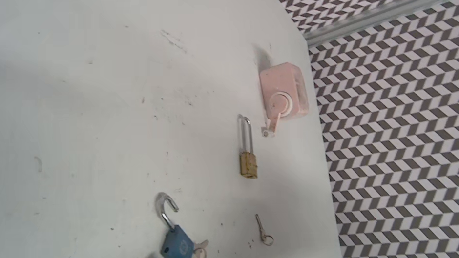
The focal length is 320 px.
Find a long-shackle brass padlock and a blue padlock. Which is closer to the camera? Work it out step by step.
Long-shackle brass padlock: at (247, 155), depth ≈ 40.2 cm
Blue padlock: at (179, 245), depth ≈ 25.7 cm
Depths: 25.7 < 40.2
Answer: blue padlock
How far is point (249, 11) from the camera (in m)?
0.556
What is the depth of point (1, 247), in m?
0.157
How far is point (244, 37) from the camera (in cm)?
50.7
